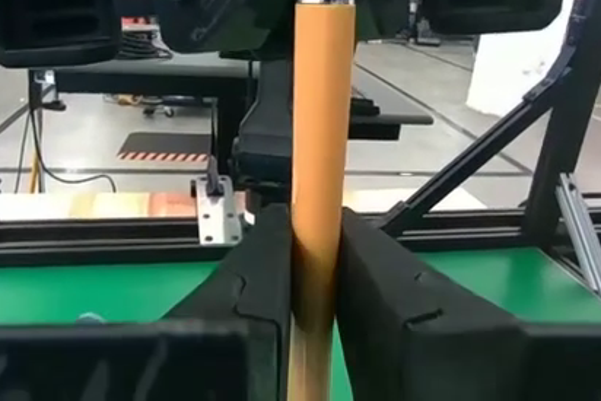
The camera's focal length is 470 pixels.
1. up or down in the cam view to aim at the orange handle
up
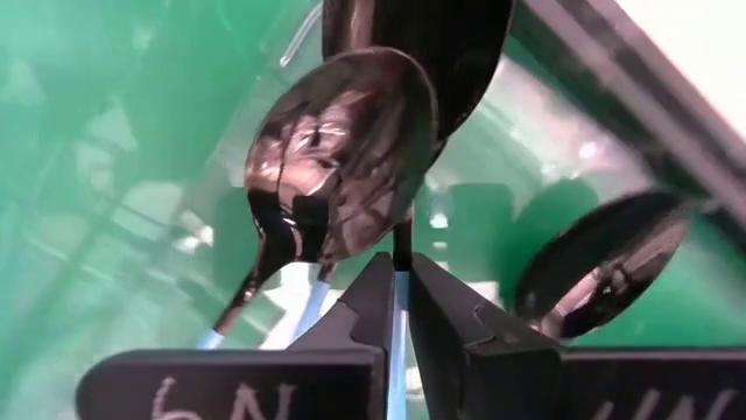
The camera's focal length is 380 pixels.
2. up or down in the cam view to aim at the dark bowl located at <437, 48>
up
